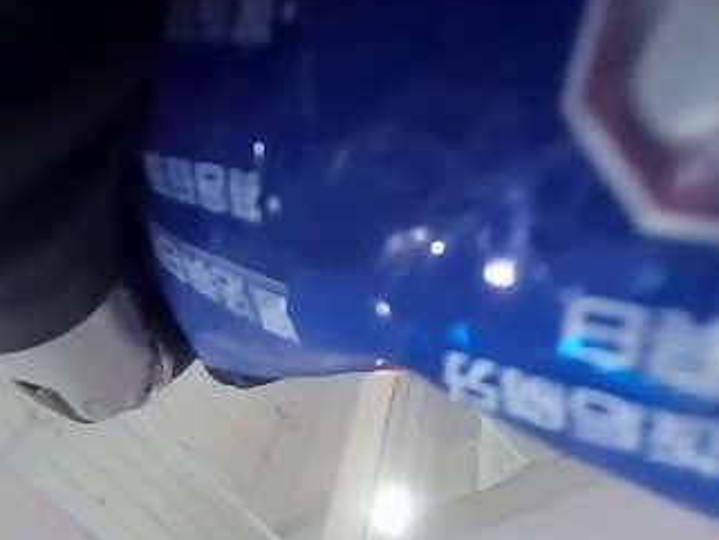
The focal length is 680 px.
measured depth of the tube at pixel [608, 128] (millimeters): 50
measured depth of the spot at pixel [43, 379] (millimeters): 78
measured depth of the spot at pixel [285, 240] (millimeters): 65
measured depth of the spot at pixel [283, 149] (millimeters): 64
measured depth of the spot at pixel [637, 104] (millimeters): 49
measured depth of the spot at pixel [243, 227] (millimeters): 68
